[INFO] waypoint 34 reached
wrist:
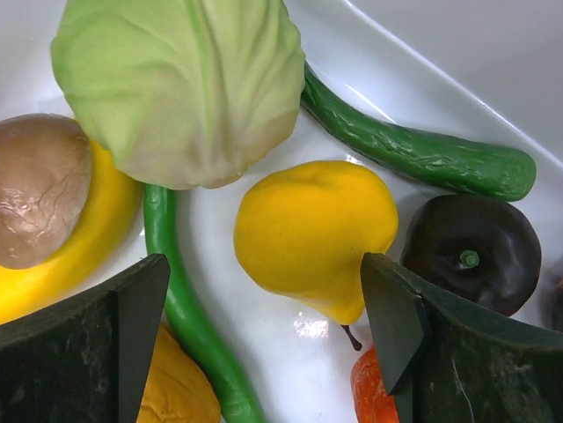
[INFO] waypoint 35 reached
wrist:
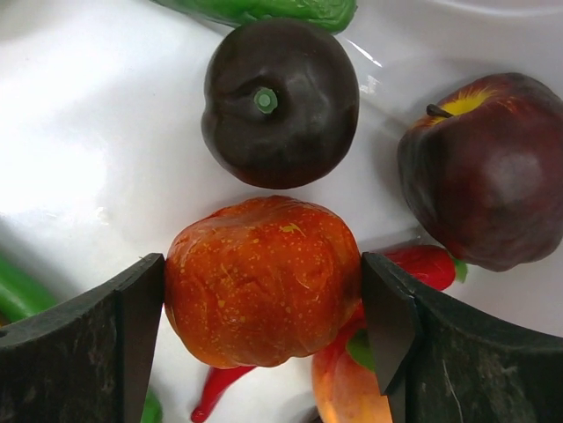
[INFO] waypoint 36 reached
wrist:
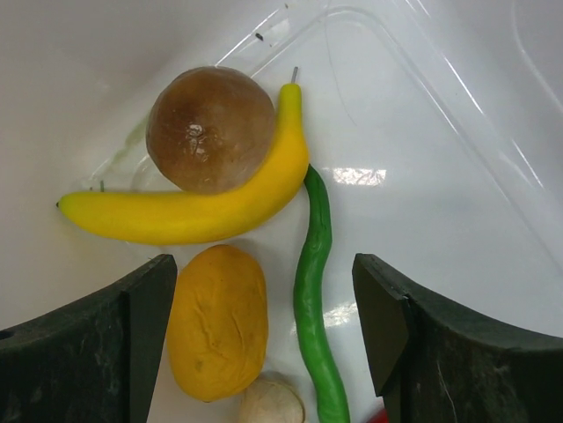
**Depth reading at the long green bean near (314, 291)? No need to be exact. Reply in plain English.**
24 cm.

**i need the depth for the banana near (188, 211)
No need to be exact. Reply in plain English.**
I'd say 22 cm.

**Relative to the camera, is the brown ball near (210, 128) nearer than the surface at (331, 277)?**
Yep.

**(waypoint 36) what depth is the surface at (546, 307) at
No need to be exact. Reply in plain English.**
Depth: 26 cm.

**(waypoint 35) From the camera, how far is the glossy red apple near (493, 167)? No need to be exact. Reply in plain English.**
That's 14 cm.

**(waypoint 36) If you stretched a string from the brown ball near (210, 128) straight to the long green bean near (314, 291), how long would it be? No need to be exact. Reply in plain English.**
It comes to 12 cm.

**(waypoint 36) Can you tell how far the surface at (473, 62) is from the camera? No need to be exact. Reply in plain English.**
23 cm or so.

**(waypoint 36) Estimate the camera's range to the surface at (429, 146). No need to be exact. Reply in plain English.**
Its depth is about 24 cm.

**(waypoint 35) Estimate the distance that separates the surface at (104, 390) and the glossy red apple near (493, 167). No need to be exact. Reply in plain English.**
Around 14 cm.

